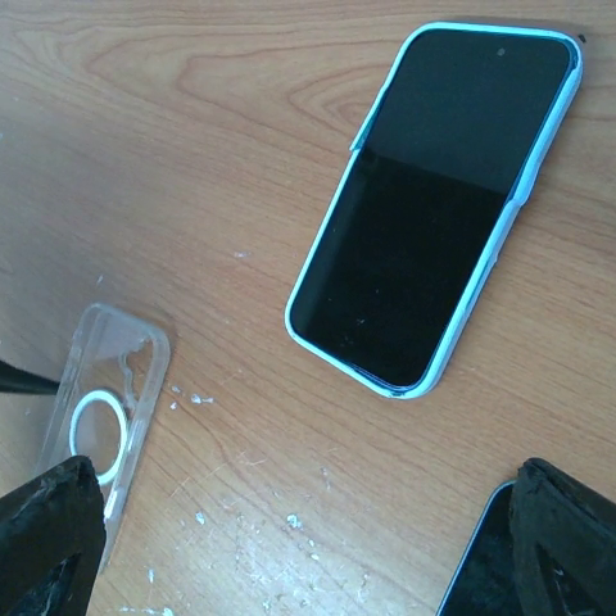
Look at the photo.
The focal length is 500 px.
Question: If a rail moved the gripper sideways until it reached the phone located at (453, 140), would it carry the gripper right or left in the camera image?
Answer: right

Question: Which side of the frame, left or right, holds the case located at (519, 195)?
Answer: right

Question: To hide the phone, which half of the photo should you cover, the right or left?
Answer: right

Question: Suppose the case located at (519, 195) gets flicked horizontally so it leaves the picture as soon as possible. Does it go left or right?
Answer: right

